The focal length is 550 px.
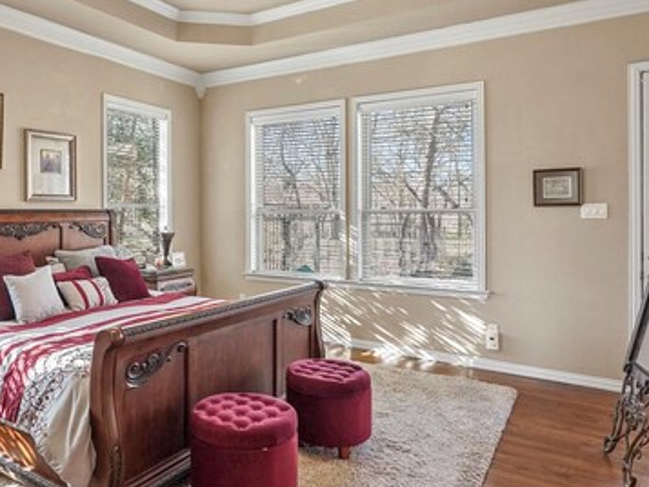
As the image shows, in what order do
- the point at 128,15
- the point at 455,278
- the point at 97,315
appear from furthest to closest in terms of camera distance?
the point at 455,278, the point at 128,15, the point at 97,315

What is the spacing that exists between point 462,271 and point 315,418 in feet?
8.24

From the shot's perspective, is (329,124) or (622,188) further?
(329,124)

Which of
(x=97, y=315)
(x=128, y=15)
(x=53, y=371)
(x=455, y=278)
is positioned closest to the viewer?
(x=53, y=371)

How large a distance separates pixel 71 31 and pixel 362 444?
3998 millimetres

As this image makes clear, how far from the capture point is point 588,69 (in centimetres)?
458

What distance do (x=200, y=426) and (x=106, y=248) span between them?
2549 mm

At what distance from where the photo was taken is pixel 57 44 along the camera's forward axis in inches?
171

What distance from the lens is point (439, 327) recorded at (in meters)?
5.16

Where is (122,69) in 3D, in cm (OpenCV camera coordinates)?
(-199, -171, 505)

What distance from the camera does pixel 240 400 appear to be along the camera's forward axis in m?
2.62

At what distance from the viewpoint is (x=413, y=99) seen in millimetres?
5159

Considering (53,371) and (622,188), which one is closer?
(53,371)

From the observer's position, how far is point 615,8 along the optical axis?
4451 mm

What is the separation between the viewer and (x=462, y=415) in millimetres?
3866

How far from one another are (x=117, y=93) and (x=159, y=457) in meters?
3.70

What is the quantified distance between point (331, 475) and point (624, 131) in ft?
11.0

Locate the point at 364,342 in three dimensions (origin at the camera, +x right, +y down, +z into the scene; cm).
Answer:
(34, 94, 548)

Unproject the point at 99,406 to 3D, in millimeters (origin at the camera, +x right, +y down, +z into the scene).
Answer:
(-935, 674, 2174)

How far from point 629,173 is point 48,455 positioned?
432 cm

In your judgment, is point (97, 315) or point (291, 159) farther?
point (291, 159)

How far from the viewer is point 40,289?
3231mm

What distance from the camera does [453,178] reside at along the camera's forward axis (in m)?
5.12
